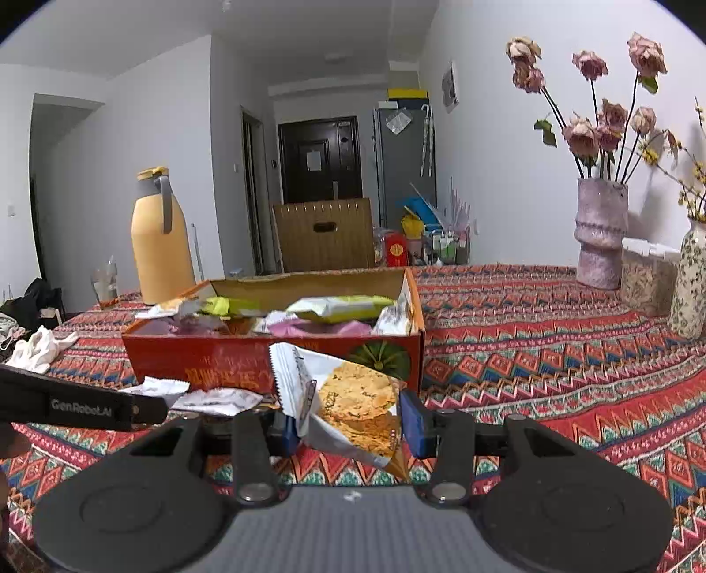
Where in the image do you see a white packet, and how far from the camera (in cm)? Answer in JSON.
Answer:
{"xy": [216, 401], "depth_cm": 28.2}

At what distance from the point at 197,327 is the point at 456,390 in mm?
302

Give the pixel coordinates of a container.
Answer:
(646, 273)

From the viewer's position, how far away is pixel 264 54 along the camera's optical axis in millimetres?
2720

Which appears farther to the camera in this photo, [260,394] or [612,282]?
[612,282]

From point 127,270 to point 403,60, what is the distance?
3.815m

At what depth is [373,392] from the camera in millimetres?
130

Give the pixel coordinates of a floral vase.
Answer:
(691, 282)

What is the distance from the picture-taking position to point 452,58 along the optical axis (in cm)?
167.7

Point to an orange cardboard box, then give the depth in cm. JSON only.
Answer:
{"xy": [193, 357], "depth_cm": 29.4}

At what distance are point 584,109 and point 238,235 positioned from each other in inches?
123.34

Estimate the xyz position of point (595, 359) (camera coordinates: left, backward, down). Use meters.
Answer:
(-0.292, -0.316, 0.050)

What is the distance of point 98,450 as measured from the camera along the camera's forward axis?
8.60 inches

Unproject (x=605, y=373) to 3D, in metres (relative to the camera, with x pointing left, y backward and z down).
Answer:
(-0.282, -0.286, 0.062)

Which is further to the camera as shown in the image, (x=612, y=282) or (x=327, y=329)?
(x=612, y=282)

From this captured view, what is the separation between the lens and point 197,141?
7.725ft

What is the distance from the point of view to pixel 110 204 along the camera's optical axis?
99.52 inches

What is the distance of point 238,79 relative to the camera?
274.4cm

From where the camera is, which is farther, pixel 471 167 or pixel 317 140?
pixel 317 140

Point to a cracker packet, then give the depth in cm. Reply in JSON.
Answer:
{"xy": [353, 401], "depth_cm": 12.7}

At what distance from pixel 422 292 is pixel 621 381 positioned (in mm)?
380

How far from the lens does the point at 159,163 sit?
7.911 ft
